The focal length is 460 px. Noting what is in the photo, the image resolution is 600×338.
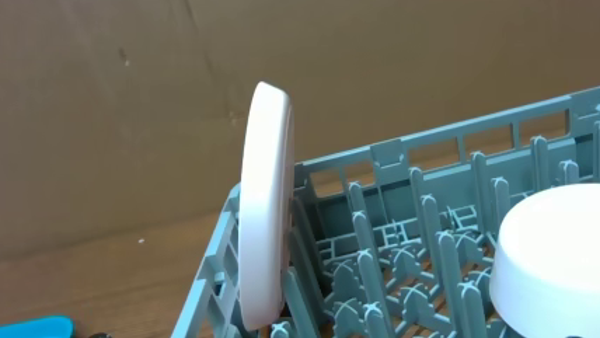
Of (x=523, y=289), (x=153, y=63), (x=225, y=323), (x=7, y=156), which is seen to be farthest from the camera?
(x=7, y=156)

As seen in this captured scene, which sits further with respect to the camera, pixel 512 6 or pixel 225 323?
pixel 512 6

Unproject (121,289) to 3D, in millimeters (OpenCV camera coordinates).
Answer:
(-208, 142, 541)

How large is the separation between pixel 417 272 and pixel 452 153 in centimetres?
26.9

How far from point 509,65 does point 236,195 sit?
0.389 meters

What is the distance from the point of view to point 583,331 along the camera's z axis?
0.213 meters

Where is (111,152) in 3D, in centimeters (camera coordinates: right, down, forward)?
(-25.5, -2.2, 64.2)

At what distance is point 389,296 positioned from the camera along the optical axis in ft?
1.173

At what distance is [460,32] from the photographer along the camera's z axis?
555 mm

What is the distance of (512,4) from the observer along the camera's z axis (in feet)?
1.766

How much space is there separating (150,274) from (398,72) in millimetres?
394

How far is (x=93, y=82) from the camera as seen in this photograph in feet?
1.981

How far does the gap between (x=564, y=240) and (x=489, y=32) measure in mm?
390

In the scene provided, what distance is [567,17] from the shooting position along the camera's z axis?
54.0 cm

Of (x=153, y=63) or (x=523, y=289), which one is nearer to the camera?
(x=523, y=289)

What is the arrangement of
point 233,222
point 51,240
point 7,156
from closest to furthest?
point 233,222, point 7,156, point 51,240

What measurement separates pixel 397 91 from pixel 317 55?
11.3 centimetres

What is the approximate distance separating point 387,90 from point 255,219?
1.241 ft

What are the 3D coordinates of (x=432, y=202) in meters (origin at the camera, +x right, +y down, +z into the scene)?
(0.097, 0.025, 0.324)

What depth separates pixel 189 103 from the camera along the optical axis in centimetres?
60.8

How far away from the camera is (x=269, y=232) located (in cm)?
26.4

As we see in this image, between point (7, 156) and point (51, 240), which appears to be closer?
point (7, 156)

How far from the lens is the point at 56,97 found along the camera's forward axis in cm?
61.5
